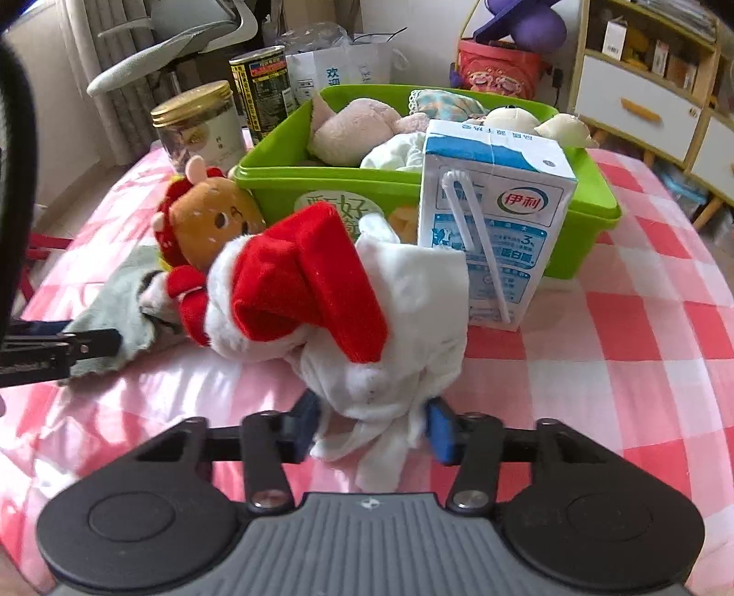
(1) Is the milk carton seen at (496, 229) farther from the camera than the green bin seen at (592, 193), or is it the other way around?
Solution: green bin
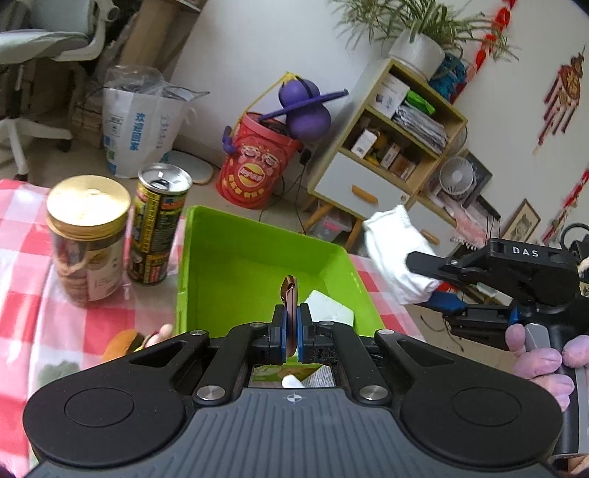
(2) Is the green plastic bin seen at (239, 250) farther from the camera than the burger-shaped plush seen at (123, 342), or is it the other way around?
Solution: green plastic bin
